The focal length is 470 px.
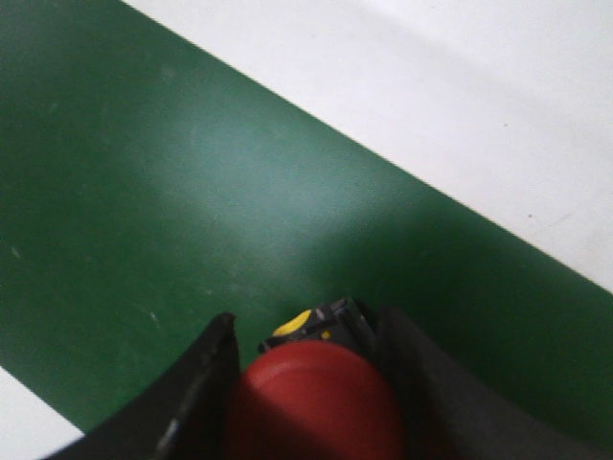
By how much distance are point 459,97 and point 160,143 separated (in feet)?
0.479

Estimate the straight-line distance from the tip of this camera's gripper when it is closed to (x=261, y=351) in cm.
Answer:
2.3

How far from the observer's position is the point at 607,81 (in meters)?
0.228

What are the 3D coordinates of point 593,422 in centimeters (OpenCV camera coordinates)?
(9.4, 6.6, 15.4)

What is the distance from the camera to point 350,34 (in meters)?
0.244

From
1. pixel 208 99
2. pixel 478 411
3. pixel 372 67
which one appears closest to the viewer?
pixel 478 411

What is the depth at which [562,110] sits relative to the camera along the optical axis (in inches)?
9.03

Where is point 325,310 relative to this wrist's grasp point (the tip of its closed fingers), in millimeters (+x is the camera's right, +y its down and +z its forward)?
(4, -1, 41)

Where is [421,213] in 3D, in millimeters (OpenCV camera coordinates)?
(41, -2, 165)

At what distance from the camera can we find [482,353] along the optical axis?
16.0cm

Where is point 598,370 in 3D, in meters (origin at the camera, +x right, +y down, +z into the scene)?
(0.096, 0.049, 0.155)

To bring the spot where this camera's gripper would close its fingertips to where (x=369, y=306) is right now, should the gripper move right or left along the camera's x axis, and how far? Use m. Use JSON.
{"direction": "right", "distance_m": 0.020}

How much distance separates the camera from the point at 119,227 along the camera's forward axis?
18.2cm

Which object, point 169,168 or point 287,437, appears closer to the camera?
point 287,437

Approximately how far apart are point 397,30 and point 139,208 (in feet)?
0.514

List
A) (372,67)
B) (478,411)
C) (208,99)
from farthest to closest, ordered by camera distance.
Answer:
(372,67) → (208,99) → (478,411)

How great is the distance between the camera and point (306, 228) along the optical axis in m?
0.171

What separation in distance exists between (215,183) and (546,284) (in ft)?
0.396

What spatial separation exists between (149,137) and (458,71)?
153mm

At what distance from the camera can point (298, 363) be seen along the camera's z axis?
3.76 inches

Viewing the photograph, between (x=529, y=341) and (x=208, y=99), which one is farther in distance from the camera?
(x=208, y=99)

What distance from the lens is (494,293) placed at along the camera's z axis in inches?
6.31

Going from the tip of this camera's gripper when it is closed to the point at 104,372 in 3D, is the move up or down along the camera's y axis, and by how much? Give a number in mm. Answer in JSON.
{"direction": "down", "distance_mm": 26}

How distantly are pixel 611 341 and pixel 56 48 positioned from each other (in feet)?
0.756

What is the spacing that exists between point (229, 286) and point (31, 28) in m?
0.134

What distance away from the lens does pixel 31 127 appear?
0.627 ft

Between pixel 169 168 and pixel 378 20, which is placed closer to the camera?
pixel 169 168
